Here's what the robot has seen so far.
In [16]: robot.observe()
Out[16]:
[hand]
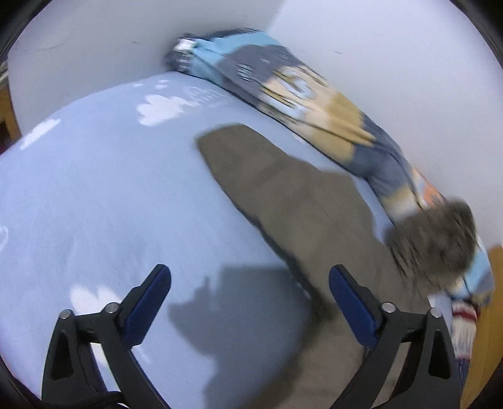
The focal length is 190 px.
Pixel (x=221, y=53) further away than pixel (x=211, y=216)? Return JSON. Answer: {"value": true}
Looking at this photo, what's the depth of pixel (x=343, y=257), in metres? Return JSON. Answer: {"value_m": 0.207}
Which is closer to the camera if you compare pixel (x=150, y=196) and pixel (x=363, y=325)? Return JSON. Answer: {"value": "pixel (x=363, y=325)"}
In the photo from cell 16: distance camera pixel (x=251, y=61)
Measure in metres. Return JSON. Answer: {"value_m": 0.404}
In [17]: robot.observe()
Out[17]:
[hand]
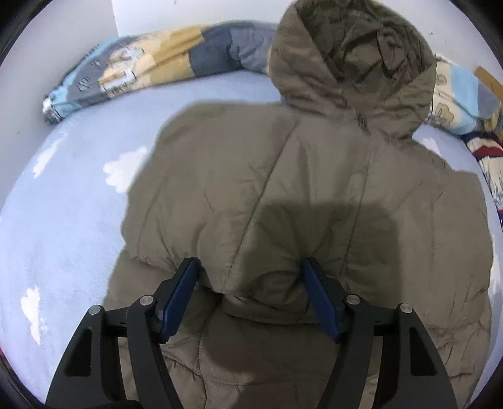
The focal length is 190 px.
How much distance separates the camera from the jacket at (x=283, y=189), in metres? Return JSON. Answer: {"value_m": 0.119}
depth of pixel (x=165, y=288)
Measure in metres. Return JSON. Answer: {"value_m": 0.079}
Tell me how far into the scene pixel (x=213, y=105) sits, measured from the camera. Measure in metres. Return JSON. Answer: {"value_m": 0.182}
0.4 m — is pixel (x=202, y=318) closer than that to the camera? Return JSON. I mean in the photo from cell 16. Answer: {"value": true}
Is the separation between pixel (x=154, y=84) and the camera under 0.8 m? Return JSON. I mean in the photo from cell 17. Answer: {"value": true}
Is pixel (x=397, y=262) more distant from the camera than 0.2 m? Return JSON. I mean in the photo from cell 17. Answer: {"value": false}
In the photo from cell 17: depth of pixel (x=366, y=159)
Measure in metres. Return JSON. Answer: {"value_m": 0.136}
